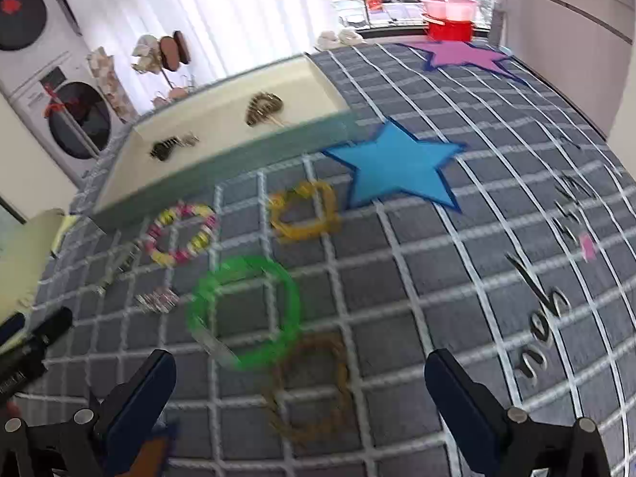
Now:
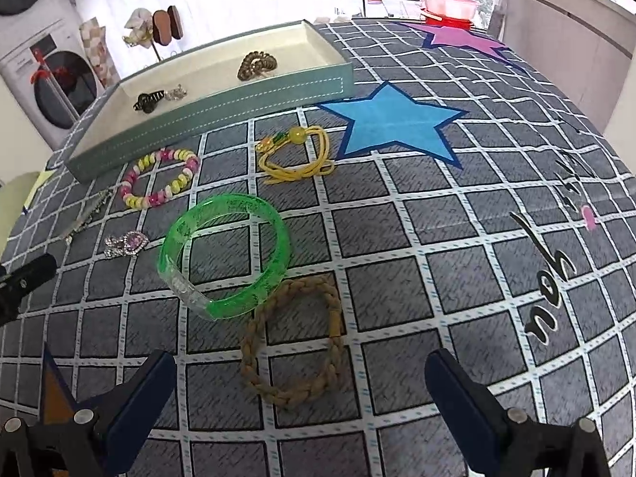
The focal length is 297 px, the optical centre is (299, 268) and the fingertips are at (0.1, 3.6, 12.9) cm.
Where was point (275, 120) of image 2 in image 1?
[284, 172]
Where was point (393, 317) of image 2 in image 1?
[391, 365]
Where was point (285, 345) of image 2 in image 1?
[301, 392]
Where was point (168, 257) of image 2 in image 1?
[197, 316]
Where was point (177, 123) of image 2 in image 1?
[193, 178]
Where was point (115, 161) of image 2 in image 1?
[137, 213]
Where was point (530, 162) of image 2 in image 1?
[529, 194]
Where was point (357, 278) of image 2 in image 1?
[361, 332]
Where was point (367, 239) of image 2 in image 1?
[370, 295]
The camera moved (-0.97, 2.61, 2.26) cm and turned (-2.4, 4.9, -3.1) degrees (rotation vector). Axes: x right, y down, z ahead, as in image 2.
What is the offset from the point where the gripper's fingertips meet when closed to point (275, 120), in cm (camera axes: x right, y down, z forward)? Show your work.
Same point in image 1: (284, 172)
Lens distortion: too large to triangulate
Depth by eye ≈ 22.7 cm
Right of the camera ≈ -2.0 cm
Down from the camera ≈ -12.4 cm
Offset = (right, down, depth) - fingertips = (-2.0, -12.4, 22.7) - (0.1, 3.6, 12.9) = (-2.1, -16.0, 9.8) cm
Is that point where the fingertips would close? no
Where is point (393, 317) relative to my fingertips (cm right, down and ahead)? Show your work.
Same point in image 1: (391, 365)
Lens distortion: too large to triangulate
Depth by eye ≈ 13.3 cm
Right of the camera ≈ 4.4 cm
Down from the camera ≈ 2.3 cm
Offset = (right, down, depth) - fingertips = (4.4, 2.3, 13.3) - (0.1, 3.6, 12.9) = (4.3, -1.3, 0.4) cm
Is that point where the fingertips would close? maybe
